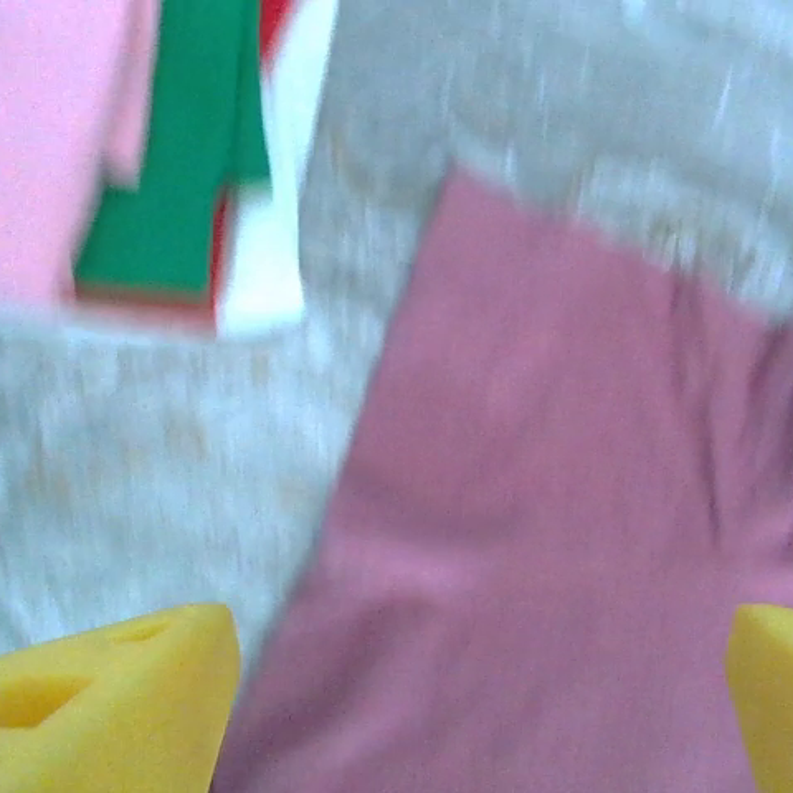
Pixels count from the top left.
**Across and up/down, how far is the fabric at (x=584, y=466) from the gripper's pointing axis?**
It's 3.9 cm to the right and 5.6 cm down in the gripper's frame.

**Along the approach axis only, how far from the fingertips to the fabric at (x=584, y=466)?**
Roughly 13.9 cm ahead of the tips.

